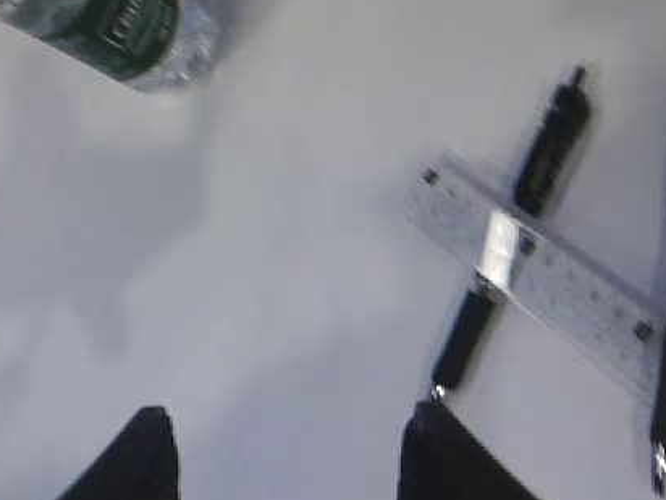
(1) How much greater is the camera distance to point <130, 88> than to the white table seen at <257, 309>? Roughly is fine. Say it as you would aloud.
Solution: eight centimetres
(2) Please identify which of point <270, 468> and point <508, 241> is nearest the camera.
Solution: point <508, 241>
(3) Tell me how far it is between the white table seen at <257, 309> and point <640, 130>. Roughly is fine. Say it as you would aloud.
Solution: eighteen centimetres
